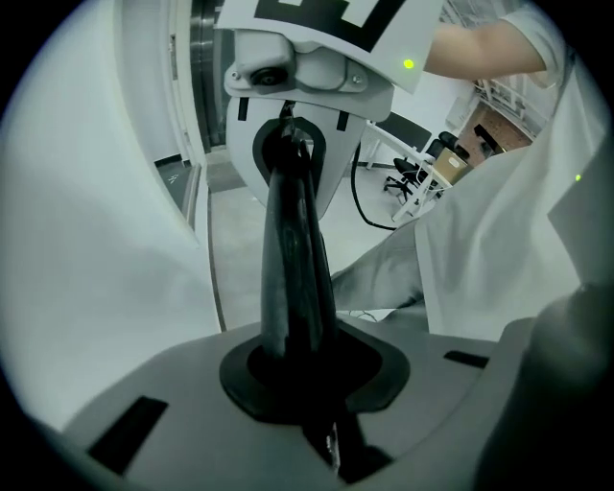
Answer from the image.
Query: Calculate the distance from the surface at <227, 171> to the surface at <409, 135>.
A. 1.05 m
B. 1.88 m
Result: B
Query: between the surface at <212, 193> and the surface at <199, 268> which is further from camera
A. the surface at <212, 193>
B. the surface at <199, 268>
Result: A
Query: The surface at <344, 162> is how far from the camera?
A. 0.10 m
B. 0.03 m
C. 0.05 m
Result: A
Query: Compute the depth of the surface at <342, 255> in camera coordinates.
A. 1.86 m
B. 2.83 m
C. 1.22 m
Result: C
Query: How much distance separates the camera from the surface at <211, 147>?
A. 2.19 m
B. 1.21 m
Result: B
Query: The surface at <409, 135> is less than 0.5 m from camera, true?
A. Yes
B. No
Result: B
Query: If I drew a straight line from the surface at <199, 268> to the surface at <212, 193>, how long would it be?
A. 1.77 m
B. 1.00 m
Result: B
Query: Determine whether the surface at <227, 171> is located at a distance greater than 0.86 m from the camera.
A. No
B. Yes
Result: B
